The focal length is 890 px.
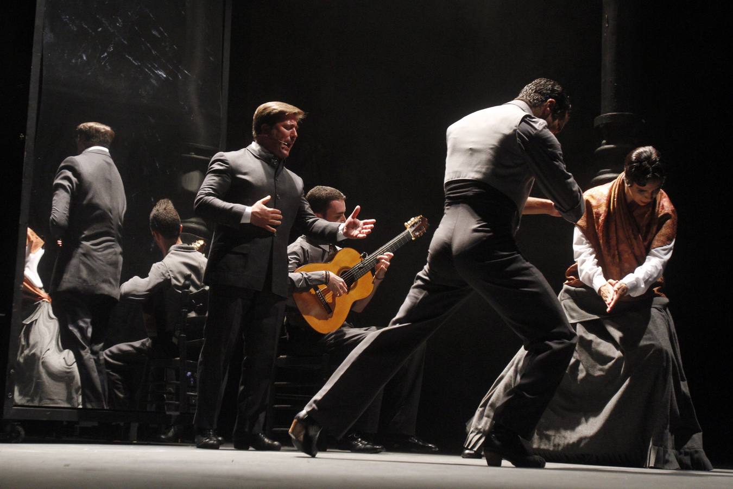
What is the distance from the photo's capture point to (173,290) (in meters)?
5.48

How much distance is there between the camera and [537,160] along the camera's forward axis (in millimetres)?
3477

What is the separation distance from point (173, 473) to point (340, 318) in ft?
9.70

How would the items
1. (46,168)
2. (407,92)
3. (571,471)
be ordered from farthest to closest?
(407,92) → (46,168) → (571,471)

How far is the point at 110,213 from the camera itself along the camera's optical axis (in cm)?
509

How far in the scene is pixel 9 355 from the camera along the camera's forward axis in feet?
14.9

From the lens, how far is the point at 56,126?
4855mm

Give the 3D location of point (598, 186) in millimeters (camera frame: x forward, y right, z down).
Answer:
(4645, 1217, -303)

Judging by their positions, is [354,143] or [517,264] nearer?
[517,264]

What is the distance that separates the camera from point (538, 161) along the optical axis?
3.47 metres

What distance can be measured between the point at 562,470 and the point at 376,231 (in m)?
3.47

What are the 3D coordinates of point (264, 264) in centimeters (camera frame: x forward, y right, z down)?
(447, -52, 10)

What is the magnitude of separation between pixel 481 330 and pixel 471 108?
157cm

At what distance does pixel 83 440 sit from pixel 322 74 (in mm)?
3301

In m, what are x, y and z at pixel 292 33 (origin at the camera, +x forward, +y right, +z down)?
(7.11, -0.59, -1.69)

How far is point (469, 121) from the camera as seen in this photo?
365cm

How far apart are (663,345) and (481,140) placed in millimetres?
1428

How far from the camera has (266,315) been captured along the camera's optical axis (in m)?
4.50

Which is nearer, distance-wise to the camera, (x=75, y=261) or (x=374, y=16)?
(x=75, y=261)

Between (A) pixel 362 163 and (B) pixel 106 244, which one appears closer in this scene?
(B) pixel 106 244

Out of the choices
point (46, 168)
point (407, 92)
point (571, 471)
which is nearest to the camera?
point (571, 471)

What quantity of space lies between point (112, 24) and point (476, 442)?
127 inches

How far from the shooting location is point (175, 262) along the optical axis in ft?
17.9
